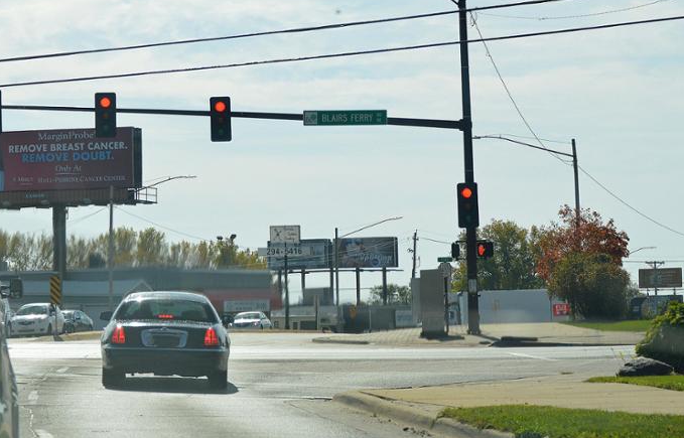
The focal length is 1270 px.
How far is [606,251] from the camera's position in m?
72.0

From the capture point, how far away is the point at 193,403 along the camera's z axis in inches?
673

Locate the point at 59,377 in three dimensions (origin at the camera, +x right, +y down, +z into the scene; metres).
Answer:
(-4.96, 2.78, 22.26)

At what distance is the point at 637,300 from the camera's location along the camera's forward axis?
74181mm

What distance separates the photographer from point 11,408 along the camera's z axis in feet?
18.5

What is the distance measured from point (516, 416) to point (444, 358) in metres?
15.1

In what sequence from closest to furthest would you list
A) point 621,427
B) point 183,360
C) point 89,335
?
point 621,427
point 183,360
point 89,335

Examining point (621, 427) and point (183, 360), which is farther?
point (183, 360)

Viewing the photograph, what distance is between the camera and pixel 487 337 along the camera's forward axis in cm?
3848

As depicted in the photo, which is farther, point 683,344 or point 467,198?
point 467,198

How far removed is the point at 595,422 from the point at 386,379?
984cm

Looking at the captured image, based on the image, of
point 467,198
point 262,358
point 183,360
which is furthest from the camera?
point 467,198

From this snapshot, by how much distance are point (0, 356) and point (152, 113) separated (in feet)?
84.9

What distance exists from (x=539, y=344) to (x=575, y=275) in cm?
2050

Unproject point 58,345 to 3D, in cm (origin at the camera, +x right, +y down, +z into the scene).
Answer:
(-851, 382, 3799)

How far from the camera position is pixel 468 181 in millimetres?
37193

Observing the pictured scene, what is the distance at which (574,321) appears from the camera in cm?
5473

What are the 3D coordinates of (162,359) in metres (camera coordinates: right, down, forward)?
(-2.68, 2.11, 18.94)

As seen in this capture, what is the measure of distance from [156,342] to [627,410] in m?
7.72

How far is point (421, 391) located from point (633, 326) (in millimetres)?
28570

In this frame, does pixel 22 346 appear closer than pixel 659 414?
No

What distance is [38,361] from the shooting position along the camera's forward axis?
27356mm

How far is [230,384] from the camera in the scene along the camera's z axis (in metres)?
21.4
